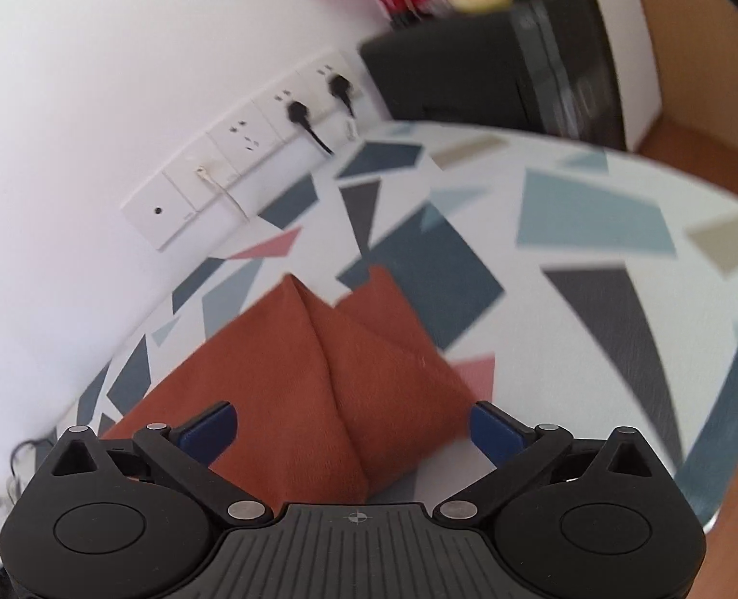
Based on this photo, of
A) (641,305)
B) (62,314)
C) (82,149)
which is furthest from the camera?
(62,314)

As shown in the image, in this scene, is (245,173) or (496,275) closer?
(496,275)

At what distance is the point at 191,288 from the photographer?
47.8 centimetres

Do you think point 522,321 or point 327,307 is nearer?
point 522,321

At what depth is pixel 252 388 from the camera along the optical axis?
0.23 metres

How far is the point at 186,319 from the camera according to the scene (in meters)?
0.42

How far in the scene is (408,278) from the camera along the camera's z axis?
285 mm

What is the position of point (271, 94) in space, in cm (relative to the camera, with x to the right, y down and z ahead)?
(-14.5, -31.7, 47.9)

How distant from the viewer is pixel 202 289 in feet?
1.49

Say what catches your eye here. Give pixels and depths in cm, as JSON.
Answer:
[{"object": "black box", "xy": [506, 60], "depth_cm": 31.3}]

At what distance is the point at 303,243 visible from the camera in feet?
1.31

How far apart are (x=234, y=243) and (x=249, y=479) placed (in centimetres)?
39.5

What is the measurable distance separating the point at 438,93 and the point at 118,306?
1.895 feet

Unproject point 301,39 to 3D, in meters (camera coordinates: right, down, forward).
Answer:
(-0.101, -0.417, 0.460)

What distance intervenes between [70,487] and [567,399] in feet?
0.67

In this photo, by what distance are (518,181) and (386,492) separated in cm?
27.9

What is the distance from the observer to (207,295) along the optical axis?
1.434ft

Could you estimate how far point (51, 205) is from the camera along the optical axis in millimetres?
364
